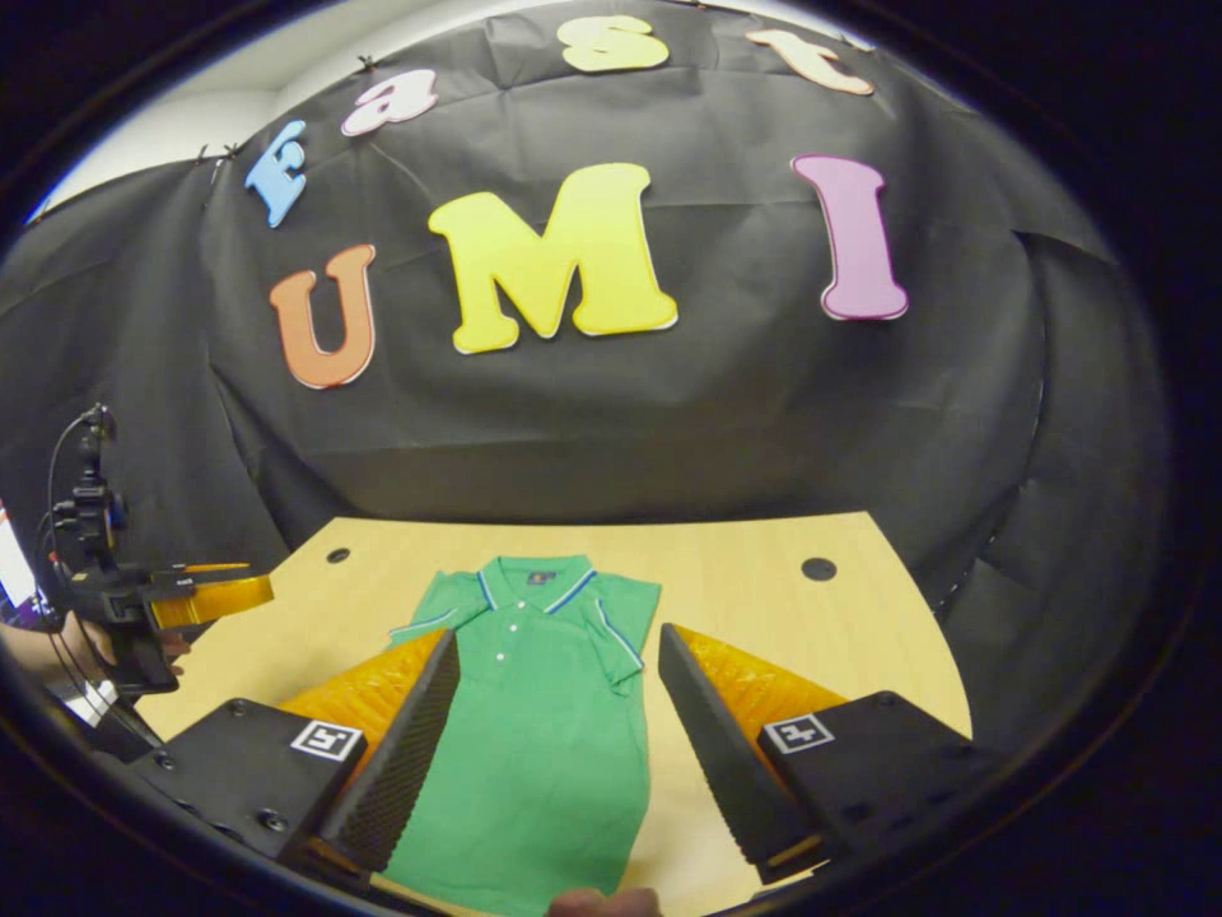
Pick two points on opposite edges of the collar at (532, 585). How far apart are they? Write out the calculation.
Physical span ≈ 15.6 cm
Endpoints: (481, 586), (586, 584)
Span in pixels = sqrt((586 - 481)^2 + (586 - 584)^2) = 105 px
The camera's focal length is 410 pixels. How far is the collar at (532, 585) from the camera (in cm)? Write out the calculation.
Depth = focal length * physical span / span in pixels = 410 * 15.6 / 105 = 60.9 cm
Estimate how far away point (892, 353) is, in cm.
44.4
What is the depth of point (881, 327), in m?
0.433
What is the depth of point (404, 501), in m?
0.802
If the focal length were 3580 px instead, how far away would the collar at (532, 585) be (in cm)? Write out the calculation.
Depth = focal length * physical span / span in pixels = 3580 * 15.6 / 105 = 531.9 cm
